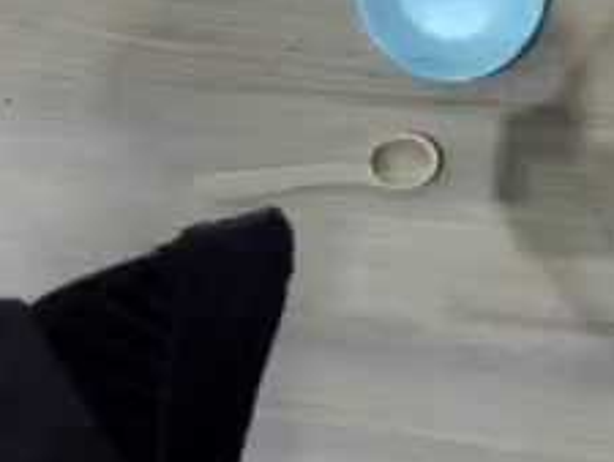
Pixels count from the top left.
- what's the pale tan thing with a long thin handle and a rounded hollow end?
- a wooden spoon
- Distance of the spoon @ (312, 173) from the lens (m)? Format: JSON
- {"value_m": 0.45}
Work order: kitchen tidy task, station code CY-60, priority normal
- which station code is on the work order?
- CY-60
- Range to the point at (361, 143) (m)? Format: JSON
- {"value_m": 0.44}
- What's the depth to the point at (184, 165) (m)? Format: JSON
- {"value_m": 0.46}
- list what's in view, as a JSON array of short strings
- ["blue bowl", "wooden spoon", "black gripper part", "light wood-grain surface"]
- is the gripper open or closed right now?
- can't tell from this view
